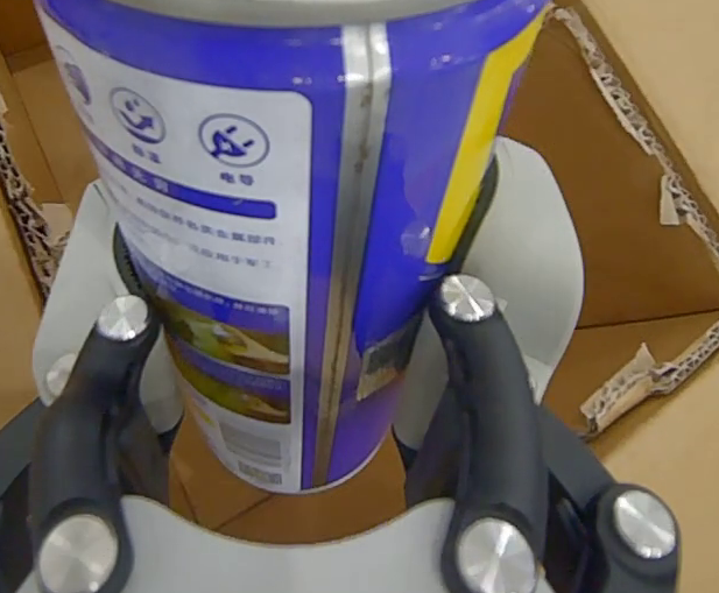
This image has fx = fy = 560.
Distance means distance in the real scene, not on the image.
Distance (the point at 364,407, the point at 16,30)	30 centimeters
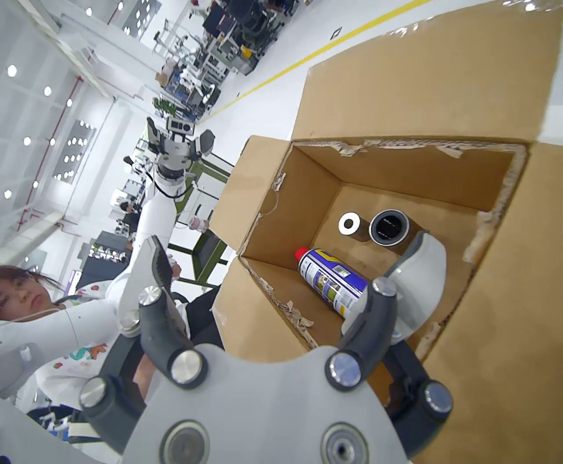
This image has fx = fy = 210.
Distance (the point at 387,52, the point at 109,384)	33 centimeters
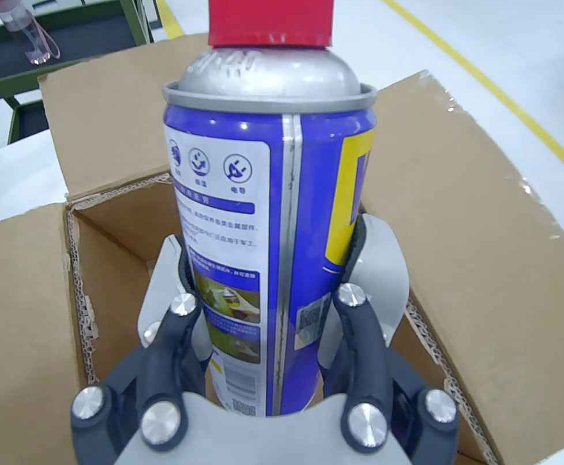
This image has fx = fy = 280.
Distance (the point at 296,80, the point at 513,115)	200 centimeters
